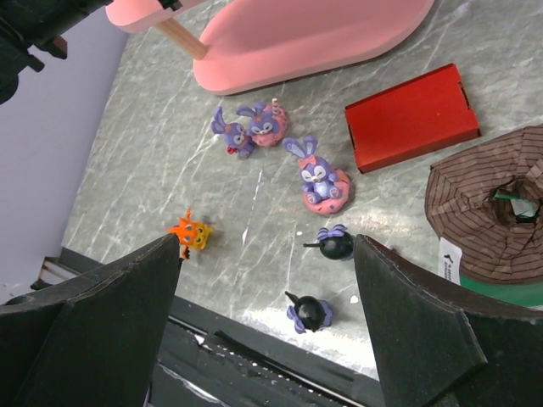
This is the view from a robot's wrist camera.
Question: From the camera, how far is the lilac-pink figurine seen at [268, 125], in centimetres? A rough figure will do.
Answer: 45

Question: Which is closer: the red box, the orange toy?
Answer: red box

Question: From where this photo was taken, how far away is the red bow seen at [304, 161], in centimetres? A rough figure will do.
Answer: 39

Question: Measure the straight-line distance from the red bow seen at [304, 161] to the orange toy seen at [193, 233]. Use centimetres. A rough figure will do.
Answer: 19

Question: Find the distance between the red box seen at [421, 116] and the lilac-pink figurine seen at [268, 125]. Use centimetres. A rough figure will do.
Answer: 19

